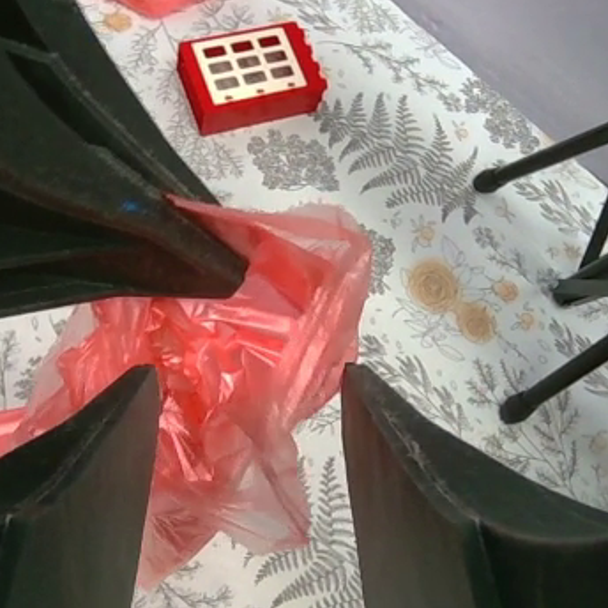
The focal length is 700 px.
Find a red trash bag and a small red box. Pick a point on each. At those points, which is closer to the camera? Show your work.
Red trash bag: at (248, 363), depth ≈ 16.5 cm
Small red box: at (244, 78), depth ≈ 51.0 cm
Depths: 16.5 < 51.0
Answer: red trash bag
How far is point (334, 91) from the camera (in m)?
0.560
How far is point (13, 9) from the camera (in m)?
0.102
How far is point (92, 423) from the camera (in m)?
0.108
